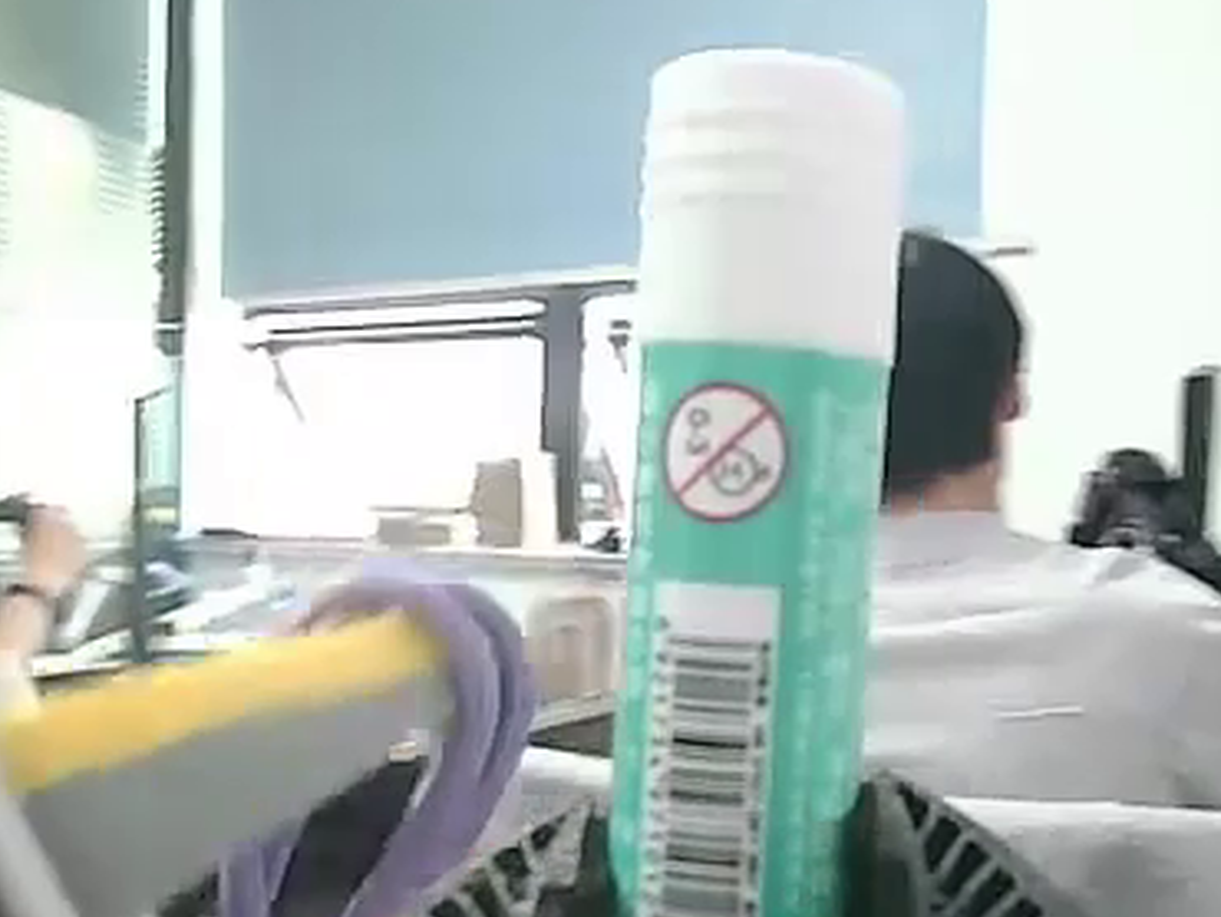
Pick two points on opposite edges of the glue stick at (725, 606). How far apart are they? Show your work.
Real span ≈ 2.1 cm
Edge pixels: (627, 600), (870, 615)
Span in pixels = sqrt((870 - 627)^2 + (615 - 600)^2) = 243 px
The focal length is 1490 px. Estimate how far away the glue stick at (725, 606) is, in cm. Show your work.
Distance from the camera = focal length * real span / span in pixels = 1490 * 2.1 / 243 = 12.9 cm
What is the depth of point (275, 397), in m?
3.357
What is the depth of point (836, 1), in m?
2.540
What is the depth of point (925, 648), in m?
0.994
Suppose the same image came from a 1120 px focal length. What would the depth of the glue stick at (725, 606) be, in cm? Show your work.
Distance from the camera = focal length * real span / span in pixels = 1120 * 2.1 / 243 = 9.7 cm
